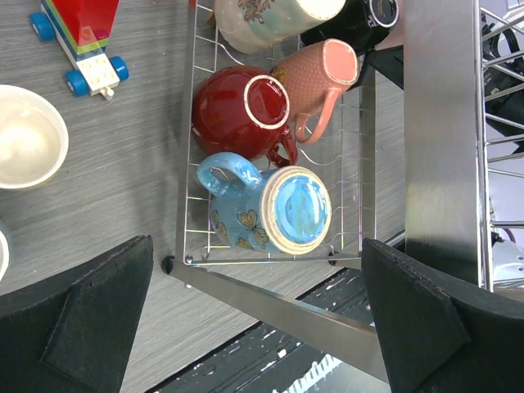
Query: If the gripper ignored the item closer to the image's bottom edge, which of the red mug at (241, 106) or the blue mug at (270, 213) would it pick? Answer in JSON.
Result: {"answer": "the red mug"}
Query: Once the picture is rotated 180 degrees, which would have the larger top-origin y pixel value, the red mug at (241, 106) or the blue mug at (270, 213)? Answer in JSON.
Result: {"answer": "the red mug"}
